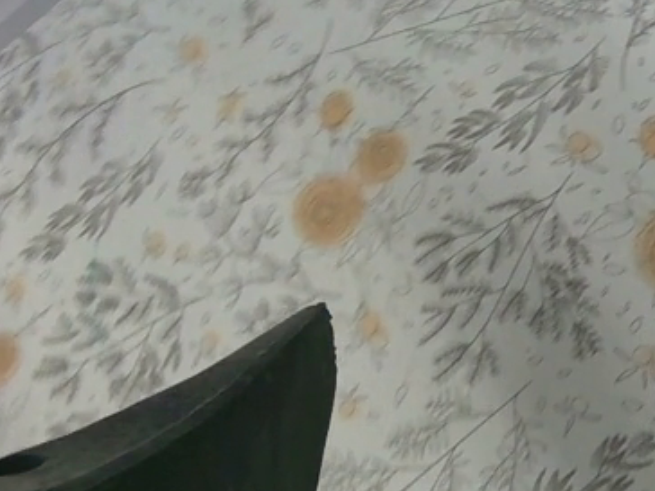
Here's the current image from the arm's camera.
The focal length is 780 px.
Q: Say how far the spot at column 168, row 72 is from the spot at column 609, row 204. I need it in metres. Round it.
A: 0.27 m
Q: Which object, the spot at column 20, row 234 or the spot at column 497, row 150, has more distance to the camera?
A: The spot at column 20, row 234
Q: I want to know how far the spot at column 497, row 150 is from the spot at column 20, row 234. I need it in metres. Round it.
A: 0.30 m
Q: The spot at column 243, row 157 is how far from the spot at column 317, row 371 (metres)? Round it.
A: 0.32 m
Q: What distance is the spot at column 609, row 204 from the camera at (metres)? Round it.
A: 0.35 m
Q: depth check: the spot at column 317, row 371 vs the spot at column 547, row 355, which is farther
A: The spot at column 547, row 355
